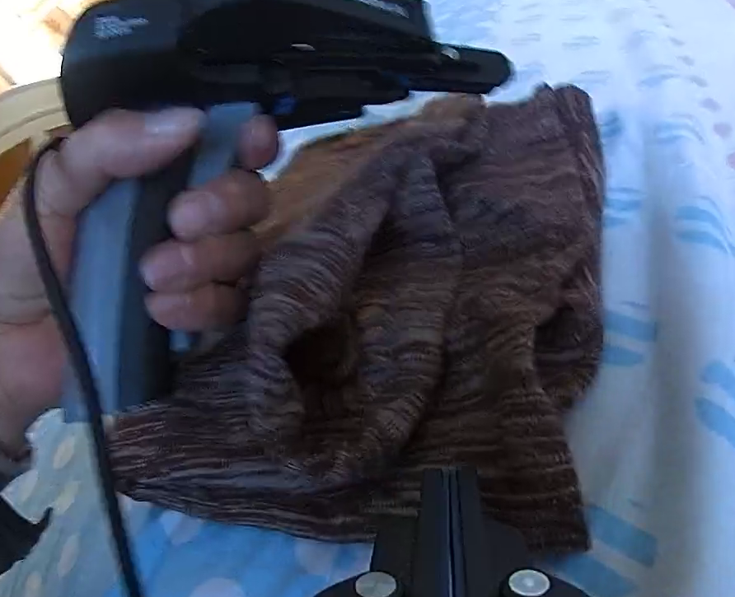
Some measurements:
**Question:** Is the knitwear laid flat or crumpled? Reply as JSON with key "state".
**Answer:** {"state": "crumpled"}

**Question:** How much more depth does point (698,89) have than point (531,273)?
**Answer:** Measured from the camera, point (698,89) sits behind point (531,273) by 5.5 cm.

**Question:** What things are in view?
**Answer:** A hand, a handheld gripper device, a cable, a knit garment, a patterned sheet and gripper jaws

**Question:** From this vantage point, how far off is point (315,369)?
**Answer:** The depth at point (315,369) is 16.4 cm.

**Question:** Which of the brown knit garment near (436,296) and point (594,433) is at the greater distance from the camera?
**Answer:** Of the brown knit garment near (436,296) and point (594,433), the one farther from the camera is the brown knit garment near (436,296).

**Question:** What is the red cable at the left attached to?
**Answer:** The cable at the left is black, not red, and it seems to run from the handheld device.

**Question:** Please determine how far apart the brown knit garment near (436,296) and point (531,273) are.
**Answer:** Point (531,273) lies at a distance from the brown knit garment near (436,296) of about 3.3 cm.

